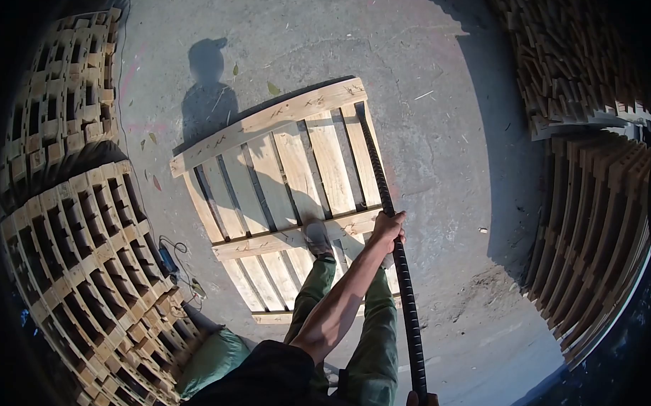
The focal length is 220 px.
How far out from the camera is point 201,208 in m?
1.088

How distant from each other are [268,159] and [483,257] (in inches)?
51.82

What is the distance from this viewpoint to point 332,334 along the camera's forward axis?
0.348 m

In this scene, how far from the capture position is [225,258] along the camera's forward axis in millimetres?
1161

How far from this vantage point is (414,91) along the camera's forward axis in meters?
0.783

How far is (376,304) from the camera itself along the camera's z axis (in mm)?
720

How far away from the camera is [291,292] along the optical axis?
1.183 metres

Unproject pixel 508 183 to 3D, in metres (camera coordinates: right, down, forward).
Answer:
(0.962, -0.108, 0.848)

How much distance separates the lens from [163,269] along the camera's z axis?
1313mm

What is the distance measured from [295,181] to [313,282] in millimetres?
437

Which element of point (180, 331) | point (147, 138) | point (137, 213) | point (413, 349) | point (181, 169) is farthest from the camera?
point (180, 331)

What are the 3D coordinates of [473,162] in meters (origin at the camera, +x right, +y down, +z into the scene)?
(0.694, -0.194, 0.845)

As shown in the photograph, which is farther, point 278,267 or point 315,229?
point 278,267

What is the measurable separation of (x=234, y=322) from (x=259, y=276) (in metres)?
0.675

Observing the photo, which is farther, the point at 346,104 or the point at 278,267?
the point at 278,267

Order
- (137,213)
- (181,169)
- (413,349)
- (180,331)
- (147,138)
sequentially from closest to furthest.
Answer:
(413,349), (181,169), (147,138), (137,213), (180,331)

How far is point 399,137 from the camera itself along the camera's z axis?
0.855 metres

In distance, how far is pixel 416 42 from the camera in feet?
2.323

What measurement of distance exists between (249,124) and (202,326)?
1691 mm

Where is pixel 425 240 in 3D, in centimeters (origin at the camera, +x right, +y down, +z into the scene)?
(49.9, 18.7, 100.6)

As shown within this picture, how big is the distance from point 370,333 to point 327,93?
33.65 inches

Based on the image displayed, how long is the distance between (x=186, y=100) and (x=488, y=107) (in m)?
1.539
